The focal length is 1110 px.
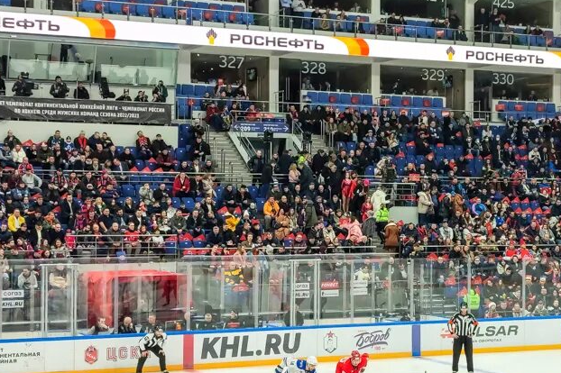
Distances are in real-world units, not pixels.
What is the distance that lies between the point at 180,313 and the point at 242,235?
4319 mm

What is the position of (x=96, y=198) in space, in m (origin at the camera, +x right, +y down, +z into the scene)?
(-4.22, 0.28, 26.01)

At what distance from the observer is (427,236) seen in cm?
2805

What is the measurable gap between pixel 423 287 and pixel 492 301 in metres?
1.78

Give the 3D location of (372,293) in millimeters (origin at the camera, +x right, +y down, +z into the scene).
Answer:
(1963, 2270, 23442)

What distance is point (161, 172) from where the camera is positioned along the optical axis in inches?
1132

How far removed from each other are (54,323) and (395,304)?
7.16 meters

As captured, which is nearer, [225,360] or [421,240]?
[225,360]

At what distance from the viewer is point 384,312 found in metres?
23.6

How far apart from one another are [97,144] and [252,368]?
9.21 m

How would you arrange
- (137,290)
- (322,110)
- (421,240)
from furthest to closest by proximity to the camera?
(322,110)
(421,240)
(137,290)

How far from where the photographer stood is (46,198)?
84.3 ft

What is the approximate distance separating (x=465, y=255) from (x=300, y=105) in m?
10.3

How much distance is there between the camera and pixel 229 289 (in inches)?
887

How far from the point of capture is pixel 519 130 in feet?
118

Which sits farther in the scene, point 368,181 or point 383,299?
point 368,181

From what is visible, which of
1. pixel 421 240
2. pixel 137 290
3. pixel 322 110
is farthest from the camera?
pixel 322 110

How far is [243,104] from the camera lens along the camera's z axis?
34739 millimetres

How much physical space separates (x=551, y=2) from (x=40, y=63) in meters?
19.4

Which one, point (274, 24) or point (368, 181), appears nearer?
point (368, 181)

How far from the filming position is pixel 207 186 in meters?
28.0

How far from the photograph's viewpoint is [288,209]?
2755 cm

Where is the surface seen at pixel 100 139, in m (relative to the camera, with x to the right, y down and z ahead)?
(-4.62, -1.22, 28.97)
